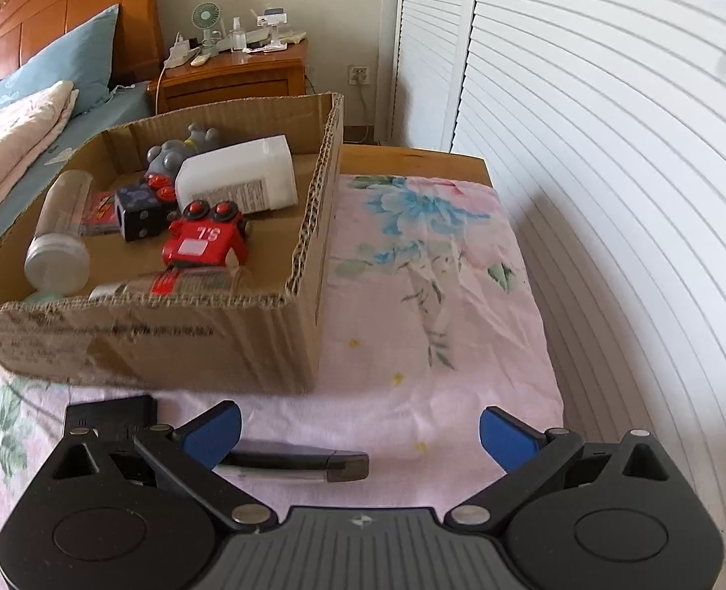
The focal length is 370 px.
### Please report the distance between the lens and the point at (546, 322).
The point at (546, 322) is at a depth of 42.3 centimetres.

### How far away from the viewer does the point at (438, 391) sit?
From the lens, the point at (438, 391) is about 19.1 centimetres away.

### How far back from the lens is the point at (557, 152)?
The estimated depth of the point at (557, 152) from the camera is 36.1 centimetres.

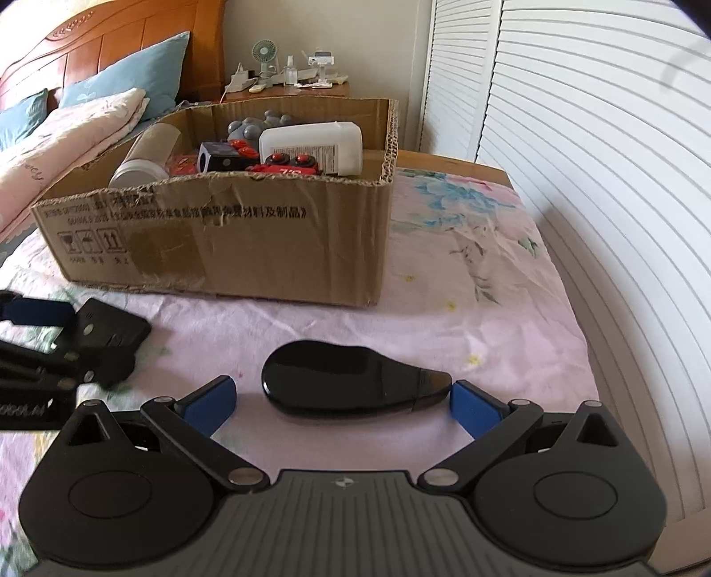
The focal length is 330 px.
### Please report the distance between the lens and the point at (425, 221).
The point at (425, 221) is at a depth of 26.0 centimetres.

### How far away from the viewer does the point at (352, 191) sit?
From the lens, the point at (352, 191) is about 13.3 centimetres away.

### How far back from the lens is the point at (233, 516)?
The estimated depth of the point at (233, 516) from the camera is 4.5 centimetres.

